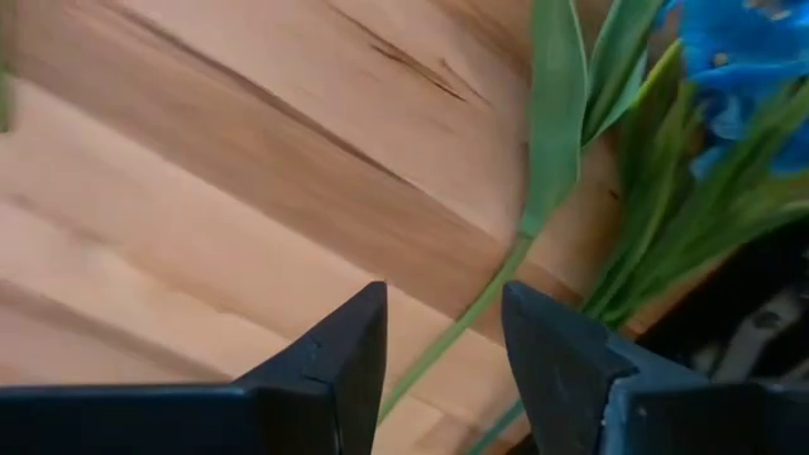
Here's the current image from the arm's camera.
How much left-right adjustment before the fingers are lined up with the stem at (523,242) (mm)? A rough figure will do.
right 38 millimeters

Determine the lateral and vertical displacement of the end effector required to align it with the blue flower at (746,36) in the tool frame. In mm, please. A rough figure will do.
right 91 millimeters, up 67 millimeters

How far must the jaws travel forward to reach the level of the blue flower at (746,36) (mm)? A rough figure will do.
41 millimeters

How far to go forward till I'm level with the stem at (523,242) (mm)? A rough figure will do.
71 millimeters

